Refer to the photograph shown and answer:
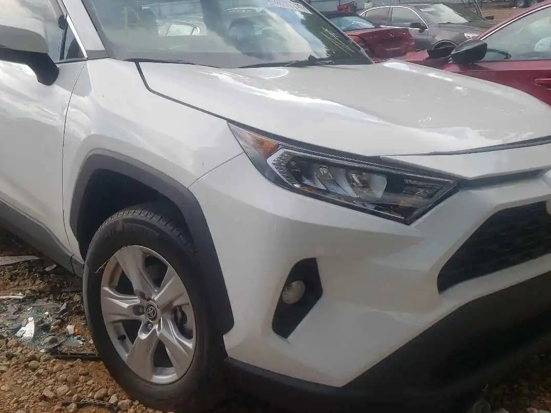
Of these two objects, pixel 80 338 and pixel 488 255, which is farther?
pixel 80 338

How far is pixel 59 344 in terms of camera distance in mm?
3155

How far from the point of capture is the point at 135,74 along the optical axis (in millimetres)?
2504

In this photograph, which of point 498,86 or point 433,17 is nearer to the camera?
point 498,86

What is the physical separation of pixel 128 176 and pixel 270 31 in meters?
1.18

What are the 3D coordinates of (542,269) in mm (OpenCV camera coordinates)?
(835, 197, 2213)

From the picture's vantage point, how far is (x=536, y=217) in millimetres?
2128

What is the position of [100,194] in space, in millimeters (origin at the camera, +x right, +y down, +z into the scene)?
(-676, -47, 2627)

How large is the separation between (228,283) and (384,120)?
2.33 feet

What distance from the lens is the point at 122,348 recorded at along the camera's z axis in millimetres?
2616

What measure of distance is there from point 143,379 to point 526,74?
3.24 m

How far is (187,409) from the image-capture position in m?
2.36

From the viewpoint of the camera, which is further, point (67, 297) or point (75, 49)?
point (67, 297)

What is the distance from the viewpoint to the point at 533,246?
2.18 meters

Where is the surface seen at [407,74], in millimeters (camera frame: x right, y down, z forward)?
(575, -578, 3028)

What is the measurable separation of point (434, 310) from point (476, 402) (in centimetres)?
88

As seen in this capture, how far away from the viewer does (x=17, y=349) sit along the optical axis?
3110 mm

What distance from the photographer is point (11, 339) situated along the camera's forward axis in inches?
126

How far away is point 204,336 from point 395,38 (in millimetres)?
9472

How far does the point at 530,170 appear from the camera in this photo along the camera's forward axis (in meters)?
2.14

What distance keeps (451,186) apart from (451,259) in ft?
0.67

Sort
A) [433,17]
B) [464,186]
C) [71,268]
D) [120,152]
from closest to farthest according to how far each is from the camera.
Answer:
[464,186], [120,152], [71,268], [433,17]

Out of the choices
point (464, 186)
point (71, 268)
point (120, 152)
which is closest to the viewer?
point (464, 186)
